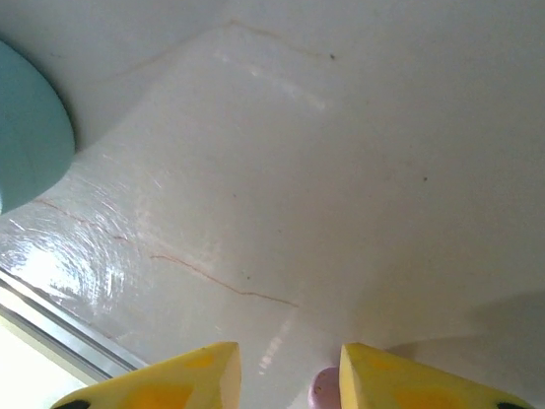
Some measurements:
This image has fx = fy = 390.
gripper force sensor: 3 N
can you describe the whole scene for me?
it's a pale, scuffed surface with a few thin reddish-brown lines and some dark specks. a rounded teal object is at the left, and there's a bright glare near a metallic edge in the lower left. two yellow gripper jaws come in from the bottom, with a small pinkish rounded thing partly visible by the right one.
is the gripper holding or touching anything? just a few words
maybe touching a small rounded pinkish thing
what move, relative to the hand itself, reaches the spot at <324, 399>
Round it. Reply in plain English.
1 centimetre to the right, 1 centimetre down and 0 centimetres back in the hand's frame.
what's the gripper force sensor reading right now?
the gripper force sensor reads 3 N.
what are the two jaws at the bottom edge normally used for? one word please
gripping
